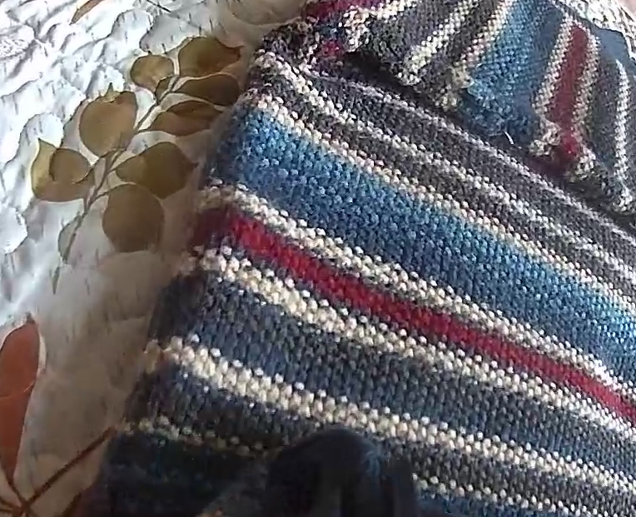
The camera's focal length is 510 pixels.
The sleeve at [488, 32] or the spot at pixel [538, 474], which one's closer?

The spot at pixel [538, 474].

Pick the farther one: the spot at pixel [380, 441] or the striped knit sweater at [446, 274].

My answer is the striped knit sweater at [446, 274].

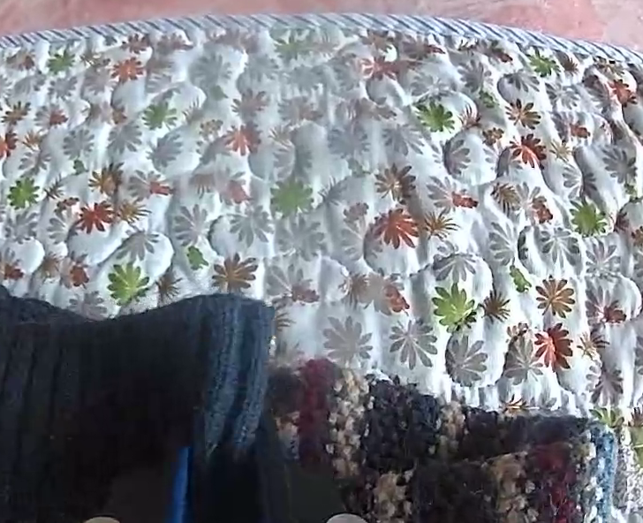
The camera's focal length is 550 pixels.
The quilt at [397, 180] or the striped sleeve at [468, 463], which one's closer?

The striped sleeve.

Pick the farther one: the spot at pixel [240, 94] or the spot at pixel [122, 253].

My answer is the spot at pixel [240, 94].

